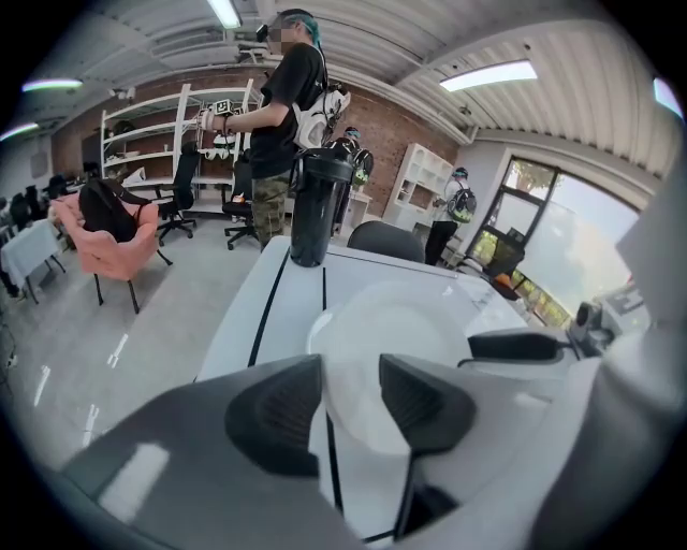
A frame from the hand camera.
the point at (477, 237) range from camera = 107 in
distance from the point at (295, 143) to the tall black tumbler at (318, 210) = 27 in
farthest of the tall black tumbler at (318, 210) and the point at (295, 143) = the point at (295, 143)
which farther the point at (488, 324) vs the point at (448, 336) = the point at (488, 324)
which farther the point at (452, 248) vs the point at (310, 225) = the point at (452, 248)
the point at (283, 264) camera depth = 12 in
